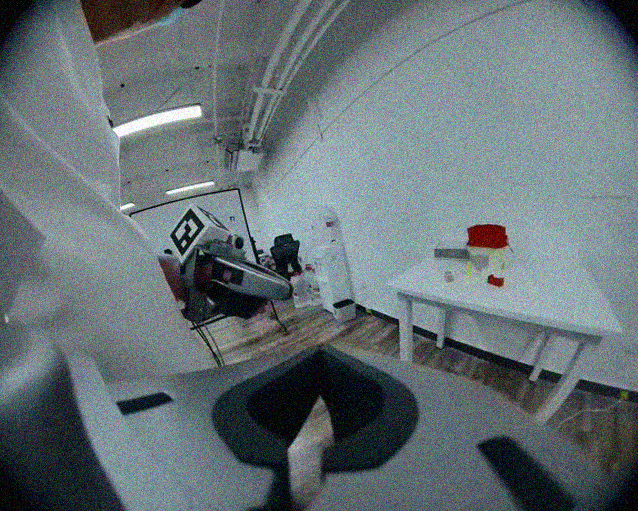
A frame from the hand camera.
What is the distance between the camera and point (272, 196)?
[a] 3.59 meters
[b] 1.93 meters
[a] 3.59 meters
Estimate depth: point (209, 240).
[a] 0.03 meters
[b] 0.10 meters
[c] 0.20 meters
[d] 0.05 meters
[c] 0.20 meters
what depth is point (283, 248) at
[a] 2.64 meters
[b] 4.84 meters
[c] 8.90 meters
[a] 2.64 meters
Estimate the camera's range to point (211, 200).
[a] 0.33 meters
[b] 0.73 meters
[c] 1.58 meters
[c] 1.58 meters
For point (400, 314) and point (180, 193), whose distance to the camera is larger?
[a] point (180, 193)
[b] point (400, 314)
[a] point (180, 193)
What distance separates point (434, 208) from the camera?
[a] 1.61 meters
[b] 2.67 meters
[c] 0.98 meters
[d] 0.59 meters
[c] 0.98 meters
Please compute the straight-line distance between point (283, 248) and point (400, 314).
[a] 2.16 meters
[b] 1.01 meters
[a] 2.16 meters
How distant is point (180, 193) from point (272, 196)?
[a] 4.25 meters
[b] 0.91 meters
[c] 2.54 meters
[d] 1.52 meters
[c] 2.54 meters
